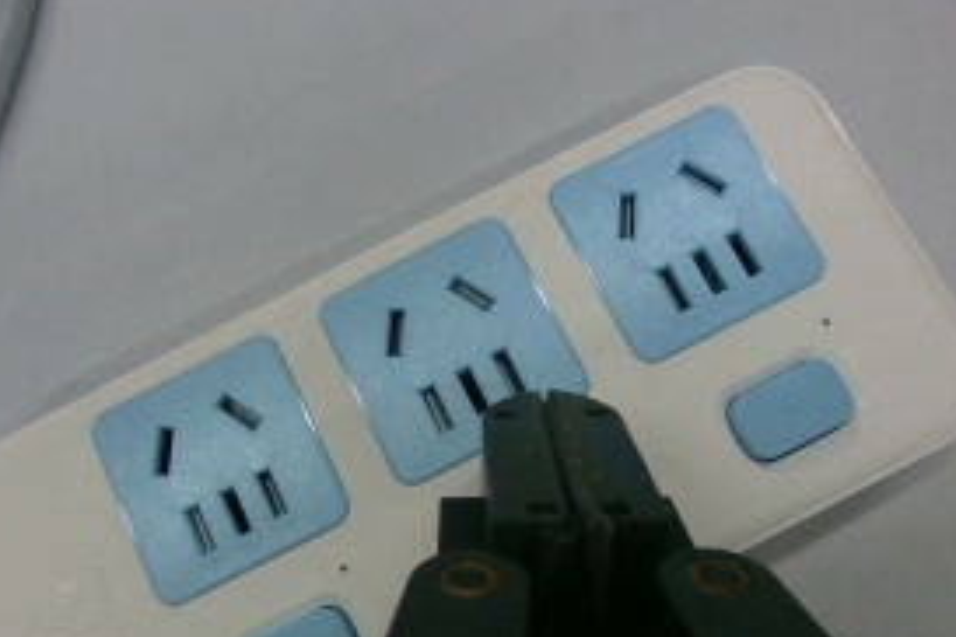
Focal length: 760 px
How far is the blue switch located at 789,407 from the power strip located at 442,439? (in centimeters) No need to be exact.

roughly 5 cm

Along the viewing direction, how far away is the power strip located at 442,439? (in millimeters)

roughly 120 mm

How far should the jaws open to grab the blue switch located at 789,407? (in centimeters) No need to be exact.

roughly 1 cm

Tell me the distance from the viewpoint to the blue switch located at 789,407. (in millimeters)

roughly 116 mm

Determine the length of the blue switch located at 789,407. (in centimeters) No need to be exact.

roughly 2 cm

